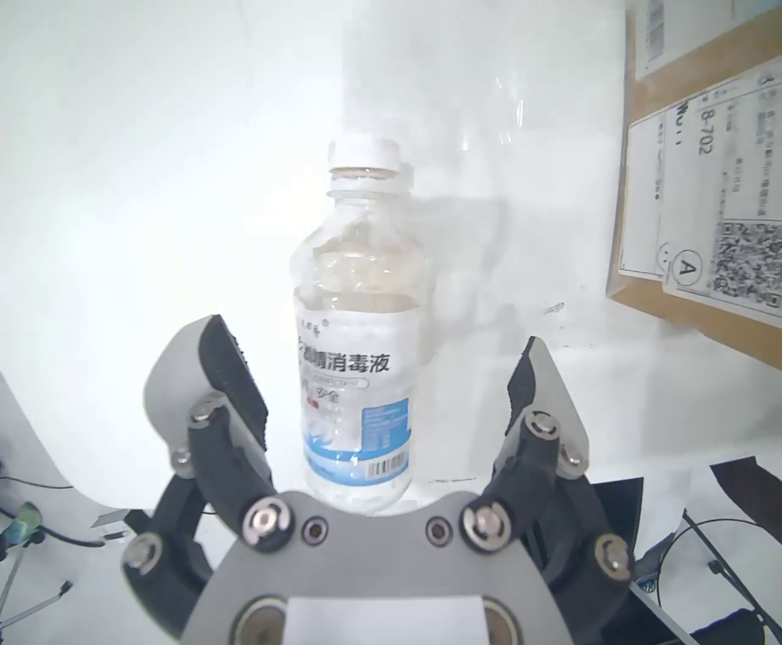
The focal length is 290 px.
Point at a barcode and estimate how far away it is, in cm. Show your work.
Pixel: (373, 469)
Edges: (367, 472), (405, 460)
Apparent size = √((405 - 367)² + (472 - 460)²) = 40 px
Physical size ≈ 1.8 cm
Depth = focal length · physical size / apparent size = 290 · 1.8 / 40 = 13.1 cm
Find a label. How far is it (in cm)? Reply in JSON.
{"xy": [655, 46], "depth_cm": 11.3}
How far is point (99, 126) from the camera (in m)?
0.159
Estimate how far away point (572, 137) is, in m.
0.148
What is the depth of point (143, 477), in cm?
24.6
